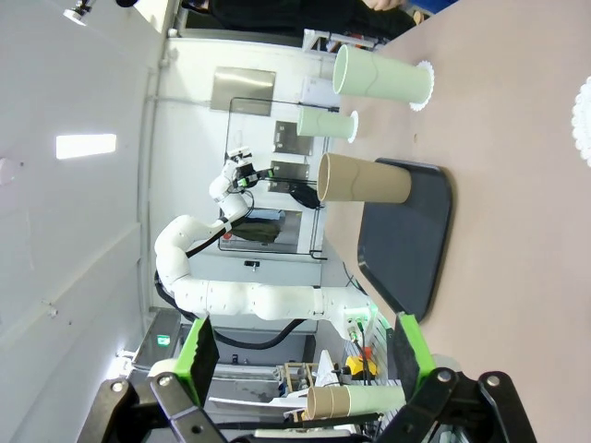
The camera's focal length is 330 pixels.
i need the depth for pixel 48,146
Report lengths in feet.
6.3 feet
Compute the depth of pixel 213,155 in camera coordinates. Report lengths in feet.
13.7 feet
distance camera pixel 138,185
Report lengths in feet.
12.8 feet
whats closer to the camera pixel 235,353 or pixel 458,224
pixel 458,224
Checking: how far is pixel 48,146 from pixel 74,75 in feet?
2.1 feet
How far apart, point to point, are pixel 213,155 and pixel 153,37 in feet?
5.8 feet
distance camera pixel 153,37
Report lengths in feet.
11.0 feet
